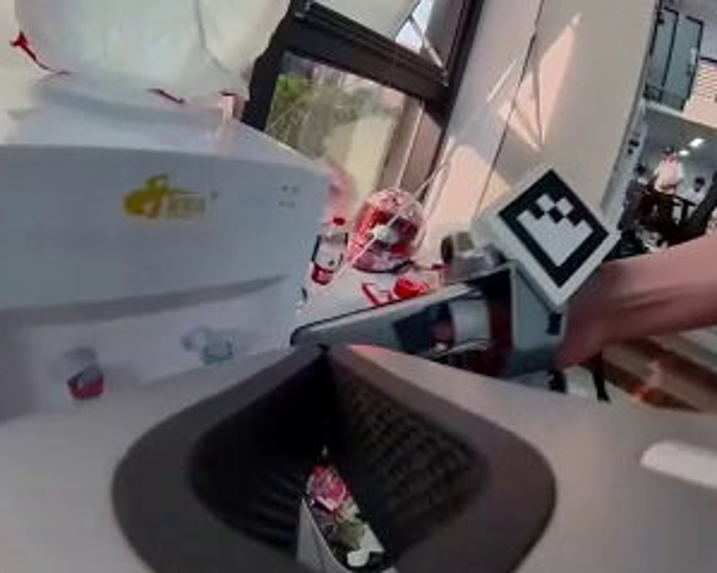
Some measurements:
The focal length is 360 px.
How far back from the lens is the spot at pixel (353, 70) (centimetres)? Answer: 93.5 centimetres
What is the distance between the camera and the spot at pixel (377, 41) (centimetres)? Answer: 92.3 centimetres
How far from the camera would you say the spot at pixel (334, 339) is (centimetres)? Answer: 20.8 centimetres
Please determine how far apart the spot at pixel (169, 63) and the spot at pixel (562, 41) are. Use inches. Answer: 56.0 inches
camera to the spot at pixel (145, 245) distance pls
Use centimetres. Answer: 20.8 centimetres
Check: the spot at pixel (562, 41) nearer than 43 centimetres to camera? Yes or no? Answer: no
